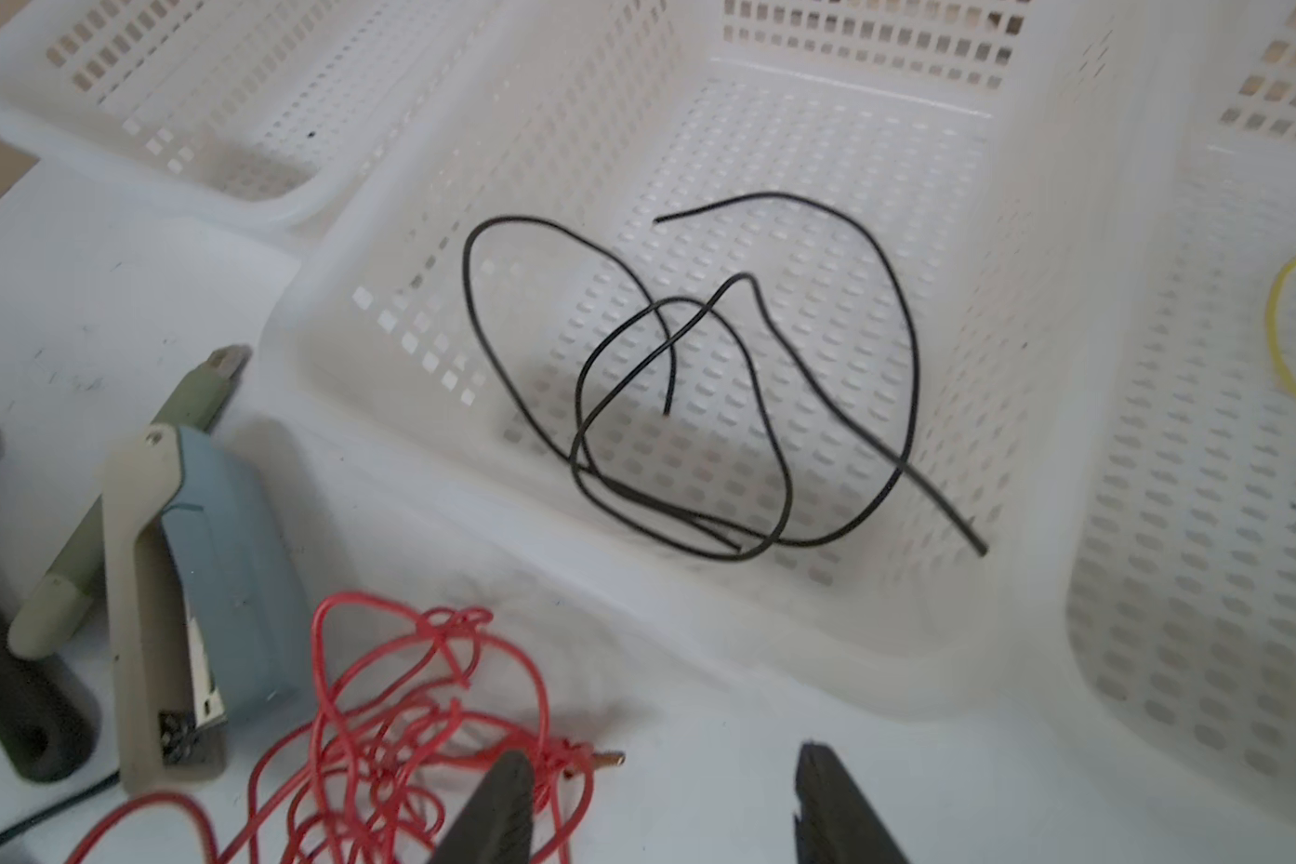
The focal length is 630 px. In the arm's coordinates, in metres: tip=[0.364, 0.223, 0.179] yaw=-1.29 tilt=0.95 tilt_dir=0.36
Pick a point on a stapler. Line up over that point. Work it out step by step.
Stapler: pixel (209, 611)
Where the gripper would land: (706, 779)
Offset right in the picture ≈ -0.205 m
Offset up in the picture ≈ 0.059 m
Picture right, in the arm's axes = (cos(yaw), sin(yaw)) = (cos(-1.29), sin(-1.29)) = (0.277, -0.961)
Picture up, in the arm's axes = (-sin(yaw), cos(yaw)) = (0.961, 0.277)
Move = offset right * picture right + offset up * picture up = -0.205 * (0.277, -0.961) + 0.059 * (0.961, 0.277) = (0.000, 0.213) m
Target = tip + move = (0.364, 0.223) + (0.000, 0.213) = (0.364, 0.436) m
Length of the move = sqrt(0.000^2 + 0.213^2) = 0.213 m
Lined up already (within 0.02 m)? 0.213 >= 0.02, so no
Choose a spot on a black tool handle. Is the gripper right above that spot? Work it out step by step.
Black tool handle: pixel (42, 731)
Where the gripper would land: (706, 779)
Offset right in the picture ≈ -0.293 m
Offset up in the picture ≈ 0.019 m
Picture right, in the arm's axes = (cos(yaw), sin(yaw)) = (cos(-1.29), sin(-1.29)) = (0.277, -0.961)
Picture up, in the arm's axes = (-sin(yaw), cos(yaw)) = (0.961, 0.277)
Move = offset right * picture right + offset up * picture up = -0.293 * (0.277, -0.961) + 0.019 * (0.961, 0.277) = (-0.063, 0.287) m
Target = tip + move = (0.364, 0.223) + (-0.063, 0.287) = (0.301, 0.510) m
Length of the move = sqrt((-0.063)^2 + 0.287^2) = 0.294 m
Lined up (within 0.02 m)? 0.294 >= 0.02, so no
